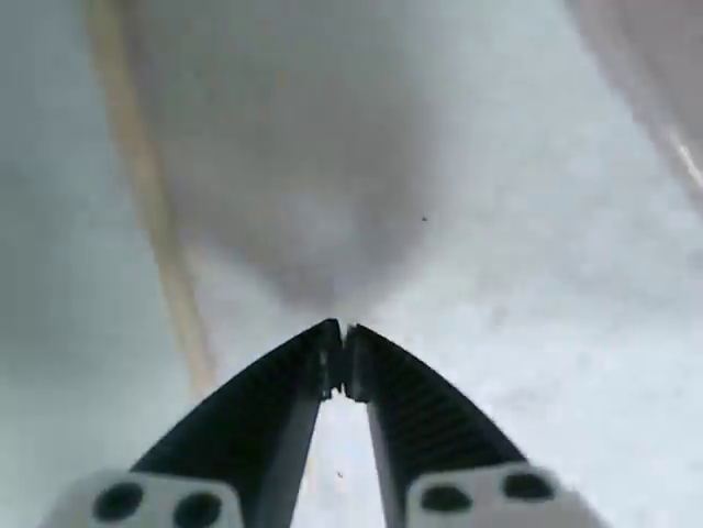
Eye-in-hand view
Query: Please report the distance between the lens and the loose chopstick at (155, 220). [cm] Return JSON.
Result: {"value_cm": 13.4}
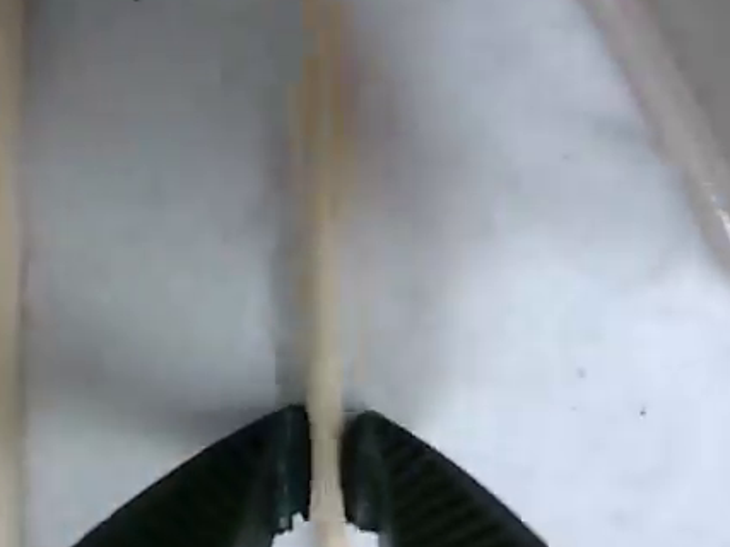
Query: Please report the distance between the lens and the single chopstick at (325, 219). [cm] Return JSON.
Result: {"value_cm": 14.1}
